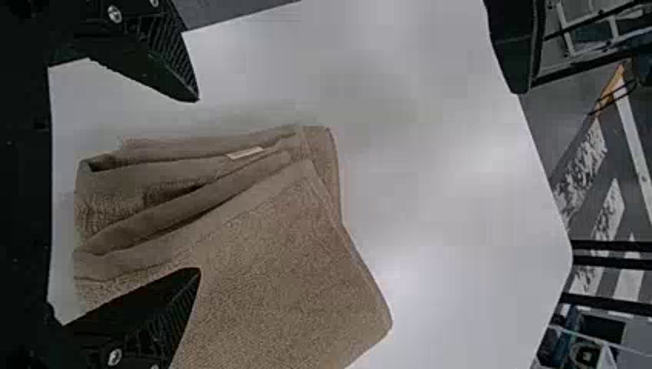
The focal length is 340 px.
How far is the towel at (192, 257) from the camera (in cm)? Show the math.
Physical span ≈ 19.6 cm
Edges: (73, 268), (351, 243)
Span in the image = √((351 - 73)² + (268 - 243)²) = 279 px
Depth = focal length × physical span / span in the image = 340 × 19.6 / 279 = 23.9 cm
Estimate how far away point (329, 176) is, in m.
0.306
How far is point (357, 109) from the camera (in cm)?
35.2
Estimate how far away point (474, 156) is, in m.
0.479
